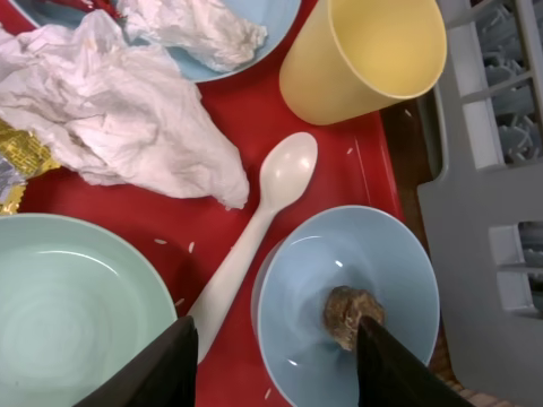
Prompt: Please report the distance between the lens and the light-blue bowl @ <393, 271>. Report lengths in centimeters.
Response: about 24.1 cm

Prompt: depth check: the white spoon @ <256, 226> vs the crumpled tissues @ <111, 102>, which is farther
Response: the white spoon

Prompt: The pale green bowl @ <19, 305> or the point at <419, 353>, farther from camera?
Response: the point at <419, 353>

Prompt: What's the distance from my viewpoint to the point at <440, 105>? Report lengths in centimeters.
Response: about 25.6 cm

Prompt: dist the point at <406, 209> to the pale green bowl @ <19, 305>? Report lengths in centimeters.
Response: about 25.3 cm

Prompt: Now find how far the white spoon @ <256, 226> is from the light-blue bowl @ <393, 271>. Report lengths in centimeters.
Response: about 9.7 cm

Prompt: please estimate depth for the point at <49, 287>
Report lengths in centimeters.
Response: about 18.6 cm

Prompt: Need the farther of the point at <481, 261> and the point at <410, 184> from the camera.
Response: the point at <410, 184>

